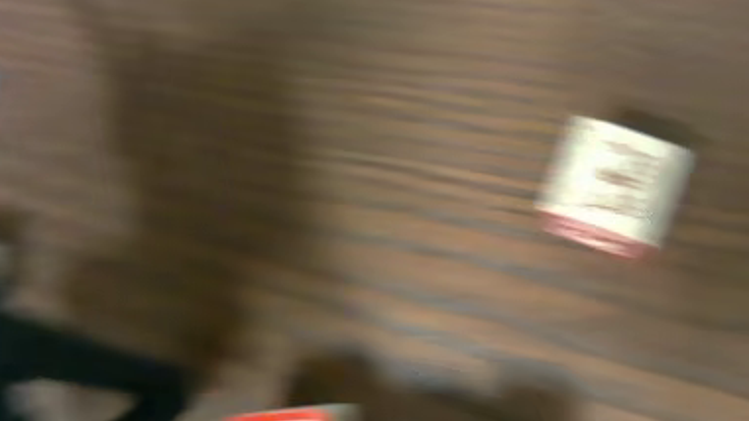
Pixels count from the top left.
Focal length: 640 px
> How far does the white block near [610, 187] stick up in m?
0.031 m
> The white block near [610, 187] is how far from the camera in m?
0.182 m
